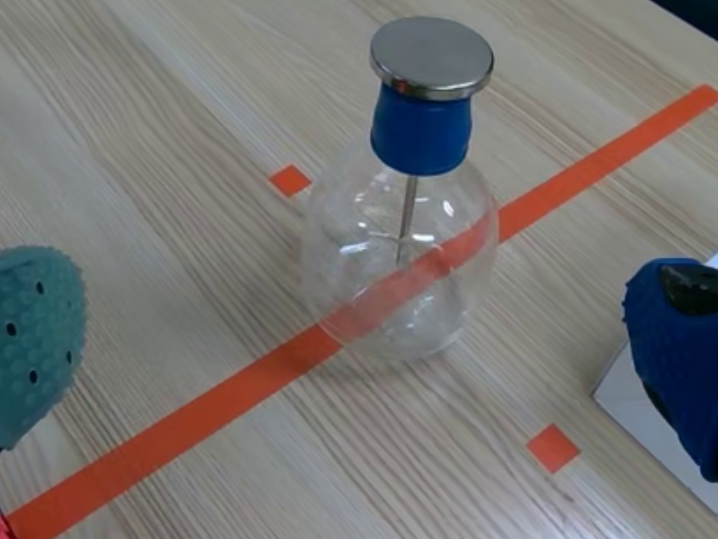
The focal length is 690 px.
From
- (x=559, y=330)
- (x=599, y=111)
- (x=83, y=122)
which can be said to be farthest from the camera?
(x=599, y=111)

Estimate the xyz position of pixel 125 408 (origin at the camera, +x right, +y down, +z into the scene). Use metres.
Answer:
(-0.108, 0.065, 0.330)

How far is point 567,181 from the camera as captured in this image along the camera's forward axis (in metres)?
0.442

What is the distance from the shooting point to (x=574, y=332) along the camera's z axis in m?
0.370

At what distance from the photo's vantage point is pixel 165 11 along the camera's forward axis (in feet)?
1.722

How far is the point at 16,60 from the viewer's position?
0.479 meters

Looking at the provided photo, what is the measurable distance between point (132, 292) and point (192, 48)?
0.214 metres

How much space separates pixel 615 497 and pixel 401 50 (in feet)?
0.737

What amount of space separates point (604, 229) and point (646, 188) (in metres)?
0.054

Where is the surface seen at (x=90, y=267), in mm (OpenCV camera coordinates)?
(-142, -1, 378)

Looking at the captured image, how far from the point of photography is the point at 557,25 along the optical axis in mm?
555

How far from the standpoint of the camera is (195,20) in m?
0.521

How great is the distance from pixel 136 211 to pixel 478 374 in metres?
0.214

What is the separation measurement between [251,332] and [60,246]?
0.119 m

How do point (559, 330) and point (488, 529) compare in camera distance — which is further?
point (559, 330)

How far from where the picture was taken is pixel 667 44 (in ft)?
1.805

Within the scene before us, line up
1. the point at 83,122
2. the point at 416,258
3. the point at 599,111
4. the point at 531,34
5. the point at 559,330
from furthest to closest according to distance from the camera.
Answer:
the point at 531,34, the point at 599,111, the point at 83,122, the point at 559,330, the point at 416,258

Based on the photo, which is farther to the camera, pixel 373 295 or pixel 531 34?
pixel 531 34

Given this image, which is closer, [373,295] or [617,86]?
[373,295]

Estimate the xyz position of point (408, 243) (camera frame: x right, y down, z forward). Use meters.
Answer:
(0.021, -0.011, 0.292)

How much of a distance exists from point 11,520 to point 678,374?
0.291 m

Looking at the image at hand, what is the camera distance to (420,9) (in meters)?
0.551

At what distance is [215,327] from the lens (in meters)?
0.360
